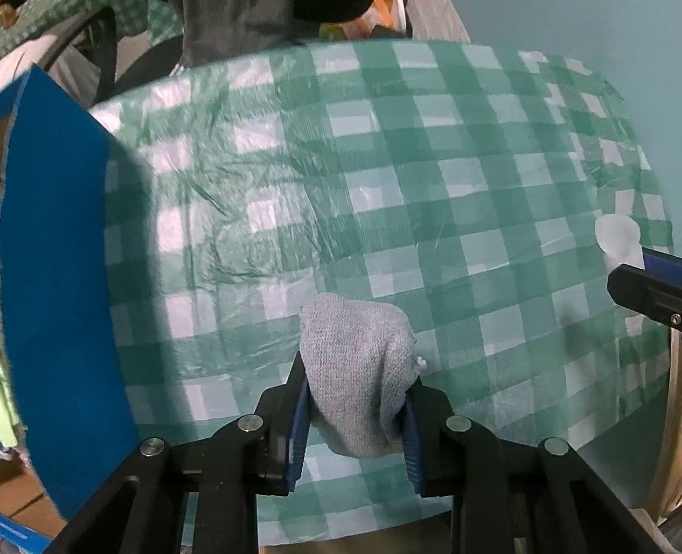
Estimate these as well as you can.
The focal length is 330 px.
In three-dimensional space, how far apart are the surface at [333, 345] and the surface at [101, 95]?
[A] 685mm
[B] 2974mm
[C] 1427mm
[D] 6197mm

A

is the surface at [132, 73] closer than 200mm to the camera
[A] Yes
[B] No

B

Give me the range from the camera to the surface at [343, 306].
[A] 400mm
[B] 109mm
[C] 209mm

B

